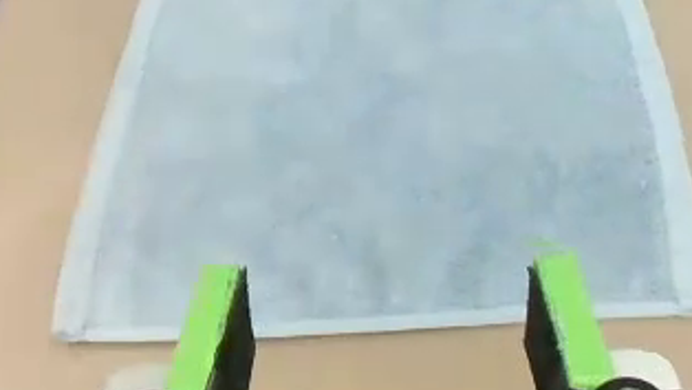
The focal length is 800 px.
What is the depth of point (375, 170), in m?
0.442
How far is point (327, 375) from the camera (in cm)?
36.7
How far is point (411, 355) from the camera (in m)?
0.370
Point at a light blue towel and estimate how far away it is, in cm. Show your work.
Pixel: (364, 109)
Edges: (98, 137), (673, 105)
Apparent span = √((673 - 98)² + (137 - 105)²) = 576 px
True span ≈ 35.0 cm
Distance = focal length · true span / apparent span = 800 · 35.0 / 576 = 48.6 cm
